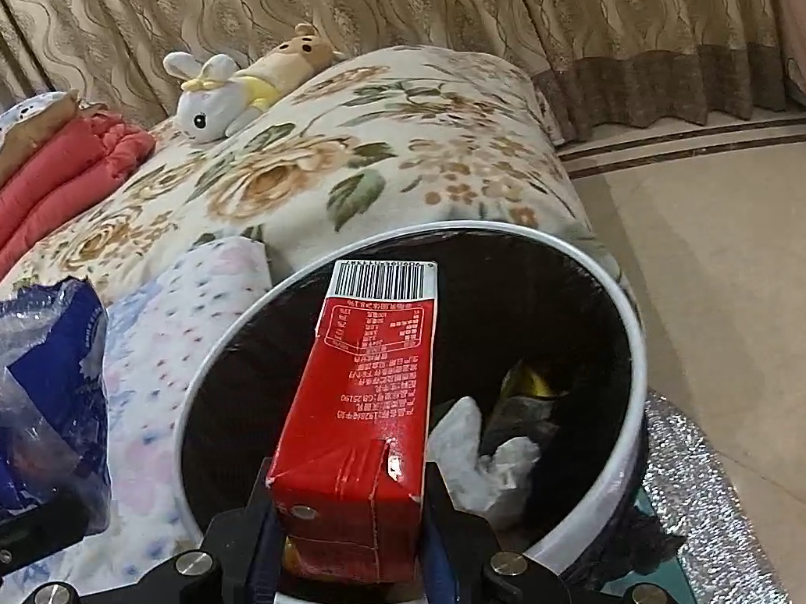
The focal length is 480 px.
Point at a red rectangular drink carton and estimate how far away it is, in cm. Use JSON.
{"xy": [367, 423], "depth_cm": 9.9}
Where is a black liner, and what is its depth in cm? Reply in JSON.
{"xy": [590, 386], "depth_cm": 19.2}
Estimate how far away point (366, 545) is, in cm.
9.9
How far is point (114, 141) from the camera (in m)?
0.955
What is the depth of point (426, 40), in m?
1.171
